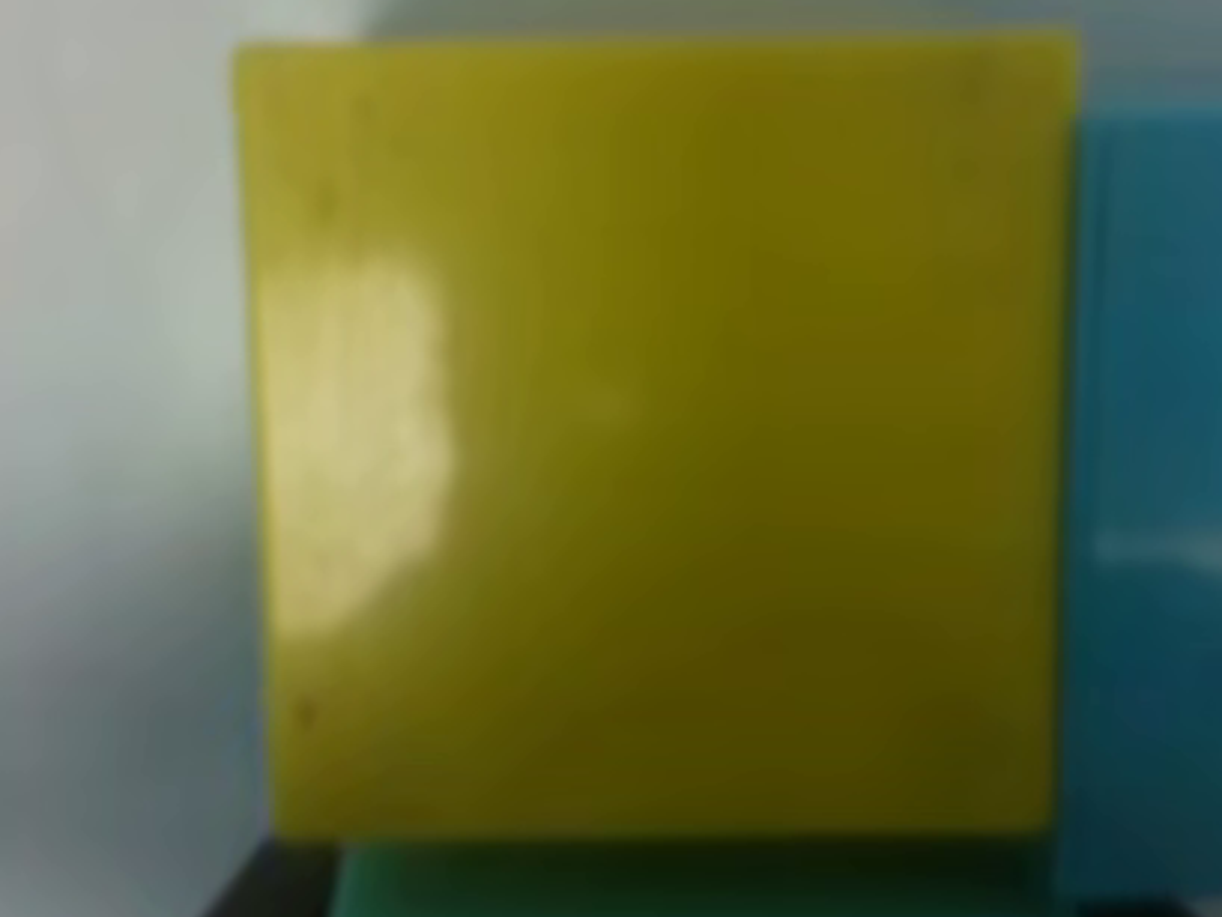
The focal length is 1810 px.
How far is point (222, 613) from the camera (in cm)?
13.1
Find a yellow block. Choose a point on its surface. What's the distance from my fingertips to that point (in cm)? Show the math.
Where the fingertips would meet: pixel (635, 903), depth ≈ 12.0 cm
Yellow block: pixel (661, 344), depth ≈ 8.9 cm
Ahead = object depth − fingertip depth = 8.9 − 12.0 = -3.1 cm
Right of the fingertips ≈ 0.1 cm
Down from the fingertips ≈ -3.5 cm
Total distance = √(ahead² + right² + down²) = √((-3.1)² + 0.1² + (-3.5)²) = 4.7 cm
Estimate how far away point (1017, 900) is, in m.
0.104
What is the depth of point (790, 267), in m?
0.088
